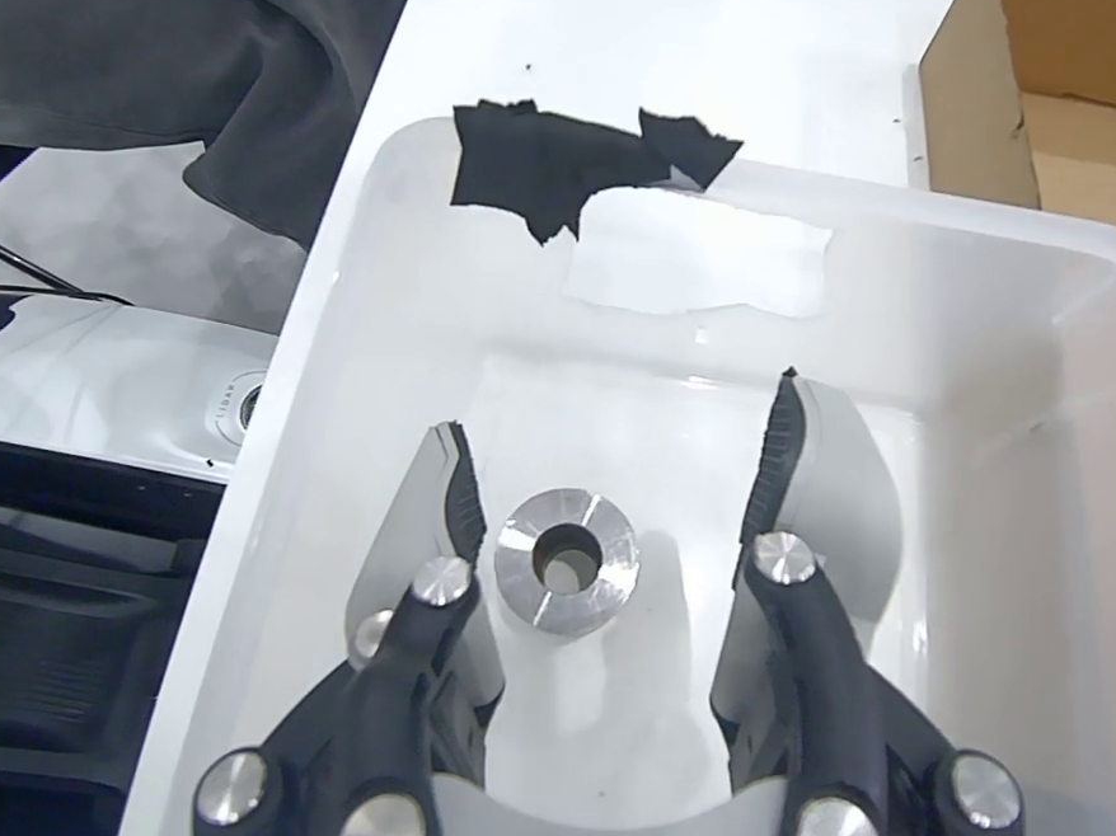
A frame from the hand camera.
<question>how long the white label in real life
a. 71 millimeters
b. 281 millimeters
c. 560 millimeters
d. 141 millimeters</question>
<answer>a</answer>
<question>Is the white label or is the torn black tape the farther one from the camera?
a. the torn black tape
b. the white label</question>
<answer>b</answer>
